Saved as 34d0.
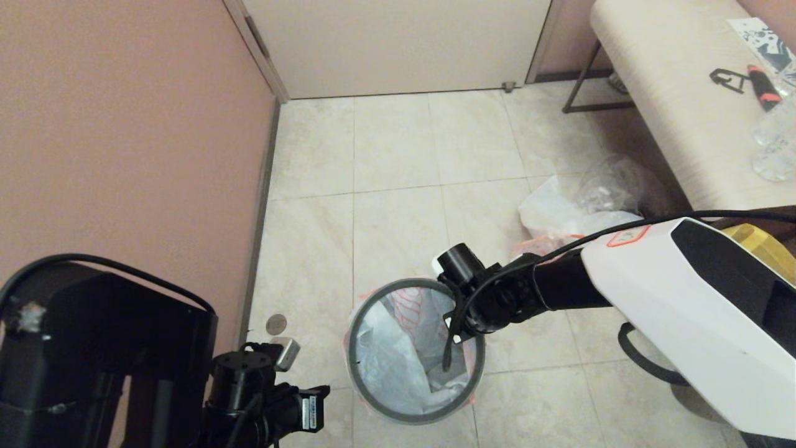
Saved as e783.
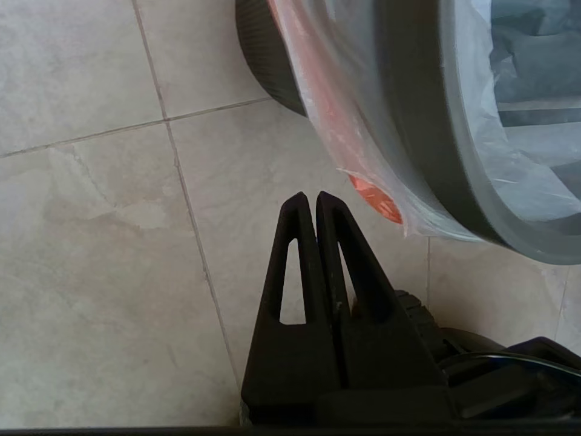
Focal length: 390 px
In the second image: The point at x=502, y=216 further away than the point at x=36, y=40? No
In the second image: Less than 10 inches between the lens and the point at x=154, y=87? No
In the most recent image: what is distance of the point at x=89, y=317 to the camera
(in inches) 16.0 inches
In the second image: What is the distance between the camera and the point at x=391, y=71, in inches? 4.8 inches
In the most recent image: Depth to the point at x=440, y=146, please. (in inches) 4.9 inches
